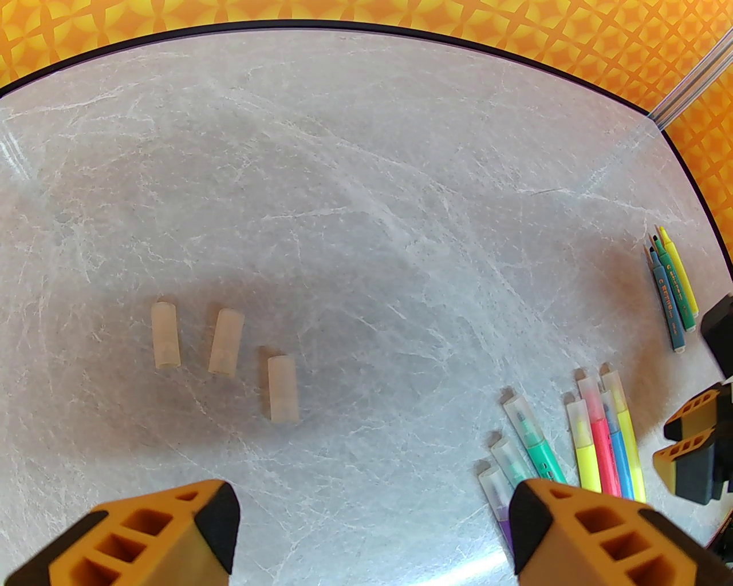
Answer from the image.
depth to pixel 425,154 (inches) = 11.6
pixel 304,335 z distance from camera (inches) = 8.8
distance camera to pixel 101,300 (inches) = 7.8
pixel 213,233 depth (inches) = 9.1
measured depth of pixel 85,110 (inches) = 9.4
